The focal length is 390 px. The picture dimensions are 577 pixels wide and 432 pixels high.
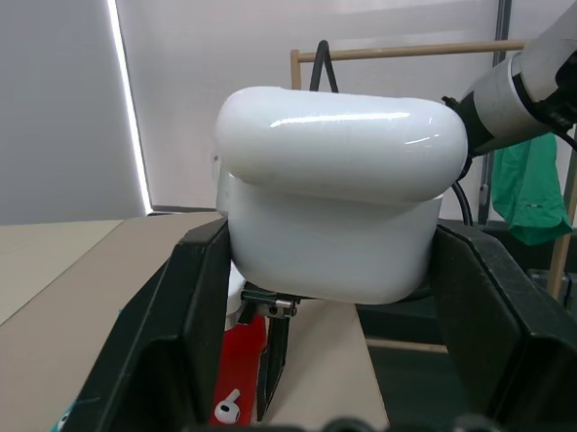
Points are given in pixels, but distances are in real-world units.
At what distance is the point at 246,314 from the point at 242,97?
207 mm

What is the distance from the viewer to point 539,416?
0.06 m

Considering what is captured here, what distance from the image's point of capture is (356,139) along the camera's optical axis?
73 millimetres

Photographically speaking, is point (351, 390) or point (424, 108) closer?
point (424, 108)

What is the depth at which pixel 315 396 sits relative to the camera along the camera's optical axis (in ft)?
0.89

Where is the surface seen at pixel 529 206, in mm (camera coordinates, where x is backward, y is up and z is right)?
(-774, 19, 492)

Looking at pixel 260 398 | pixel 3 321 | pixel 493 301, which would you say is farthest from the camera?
pixel 3 321

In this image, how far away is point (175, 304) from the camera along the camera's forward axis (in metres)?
0.07

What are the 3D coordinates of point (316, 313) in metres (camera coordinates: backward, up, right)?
(-0.368, -0.094, 0.026)

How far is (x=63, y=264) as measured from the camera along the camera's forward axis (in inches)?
20.11

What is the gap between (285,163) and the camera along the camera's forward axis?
0.08 m

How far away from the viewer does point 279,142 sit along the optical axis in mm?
75

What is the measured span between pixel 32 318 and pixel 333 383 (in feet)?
1.03

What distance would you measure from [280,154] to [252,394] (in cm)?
22.4

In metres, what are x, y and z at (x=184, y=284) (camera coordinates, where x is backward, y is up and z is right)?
(-0.068, -0.012, -0.018)

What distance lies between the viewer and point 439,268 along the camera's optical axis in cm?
9.1

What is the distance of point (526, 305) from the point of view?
0.06 metres

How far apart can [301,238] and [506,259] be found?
1.67 inches

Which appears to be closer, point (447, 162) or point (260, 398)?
point (447, 162)

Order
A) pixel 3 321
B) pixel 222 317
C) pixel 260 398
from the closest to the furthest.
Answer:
pixel 222 317
pixel 260 398
pixel 3 321

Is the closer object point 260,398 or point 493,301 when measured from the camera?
point 493,301

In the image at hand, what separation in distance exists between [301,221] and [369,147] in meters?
0.02
